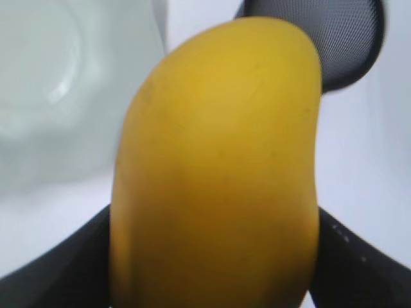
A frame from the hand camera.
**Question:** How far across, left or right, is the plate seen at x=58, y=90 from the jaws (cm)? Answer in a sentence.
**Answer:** Compared with the fingertips, the plate seen at x=58, y=90 sits off to the side by 10.4cm to the left.

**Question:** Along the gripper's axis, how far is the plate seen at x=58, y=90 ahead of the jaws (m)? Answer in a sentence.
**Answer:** The approach depth from the fingertips to the plate seen at x=58, y=90 is about 0.116m.

